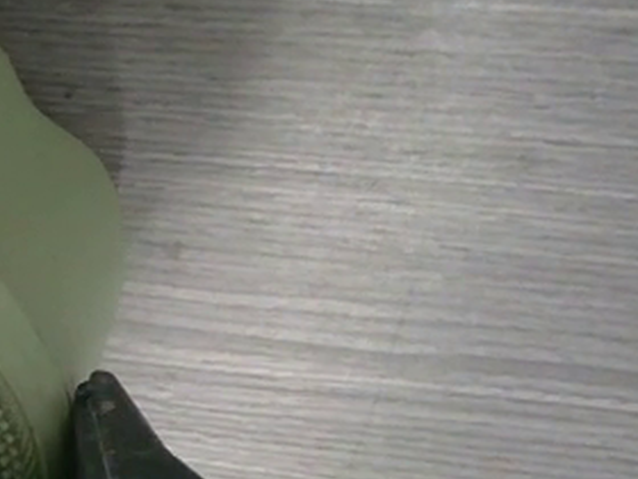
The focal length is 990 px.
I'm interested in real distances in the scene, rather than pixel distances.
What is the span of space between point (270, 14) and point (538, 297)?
90 mm

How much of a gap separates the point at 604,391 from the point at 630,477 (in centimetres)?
2.5

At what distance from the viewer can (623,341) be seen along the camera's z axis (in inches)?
9.86

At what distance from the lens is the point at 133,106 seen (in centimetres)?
22.4

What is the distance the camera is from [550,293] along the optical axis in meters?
0.245

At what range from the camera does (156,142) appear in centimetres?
22.7

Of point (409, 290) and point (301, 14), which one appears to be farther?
point (409, 290)

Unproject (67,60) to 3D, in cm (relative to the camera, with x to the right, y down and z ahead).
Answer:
(-5.7, -4.1, 21.9)

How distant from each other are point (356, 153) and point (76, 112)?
6.4 centimetres

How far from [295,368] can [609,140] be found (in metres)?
0.086

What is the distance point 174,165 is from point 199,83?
20mm

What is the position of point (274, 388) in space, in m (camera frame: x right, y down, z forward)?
(-0.012, 0.037, 0.252)

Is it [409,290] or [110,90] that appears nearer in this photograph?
[110,90]

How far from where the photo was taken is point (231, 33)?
0.719 feet

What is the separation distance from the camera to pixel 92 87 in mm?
222

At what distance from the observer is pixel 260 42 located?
0.723ft

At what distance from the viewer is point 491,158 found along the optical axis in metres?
0.233

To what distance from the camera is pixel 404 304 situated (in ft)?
0.803

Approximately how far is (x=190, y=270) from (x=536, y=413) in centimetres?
9.0

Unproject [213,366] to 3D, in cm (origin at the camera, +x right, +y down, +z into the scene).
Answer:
(-2.7, 3.2, 24.9)
